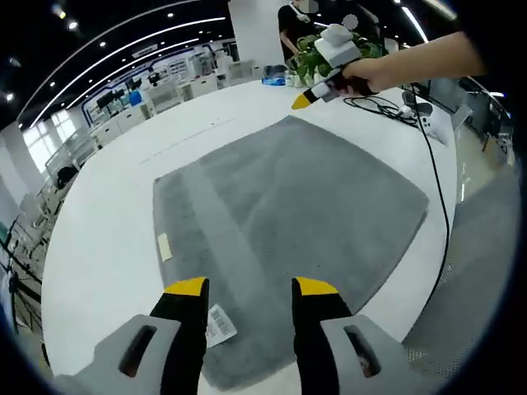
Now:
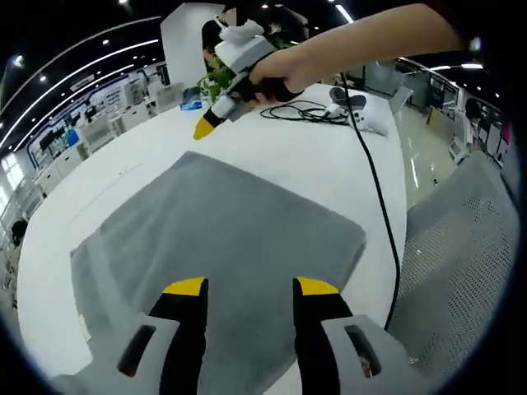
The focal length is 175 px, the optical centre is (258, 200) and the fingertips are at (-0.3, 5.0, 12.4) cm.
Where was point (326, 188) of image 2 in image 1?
[402, 167]
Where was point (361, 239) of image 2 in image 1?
[424, 207]
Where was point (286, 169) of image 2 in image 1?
[371, 146]
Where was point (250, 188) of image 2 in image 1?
[345, 151]
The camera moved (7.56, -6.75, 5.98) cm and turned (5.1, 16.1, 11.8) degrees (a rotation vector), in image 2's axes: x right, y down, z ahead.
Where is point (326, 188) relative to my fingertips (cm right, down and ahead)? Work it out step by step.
In image 1: (402, 167)
Lens distortion: too large to triangulate
Depth by eye ≈ 26.0 cm
Right of the camera ≈ 10.7 cm
Down from the camera ≈ -1.8 cm
From the fingertips = (right, down, depth) - fingertips = (10.7, -1.8, 26.0) - (-0.3, 5.0, 12.4) = (11.0, -6.8, 13.6) cm
If I closed now, would that point be between the fingertips? no
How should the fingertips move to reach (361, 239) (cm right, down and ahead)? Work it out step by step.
In image 1: (424, 207)
Lens distortion: too large to triangulate
Depth by eye ≈ 18.4 cm
Right of the camera ≈ 12.6 cm
Down from the camera ≈ 4.8 cm
From the fingertips = (right, down, depth) - fingertips = (12.6, 4.8, 18.4) - (-0.3, 5.0, 12.4) = (12.9, -0.2, 6.0) cm
If I closed now, would that point be between the fingertips? no
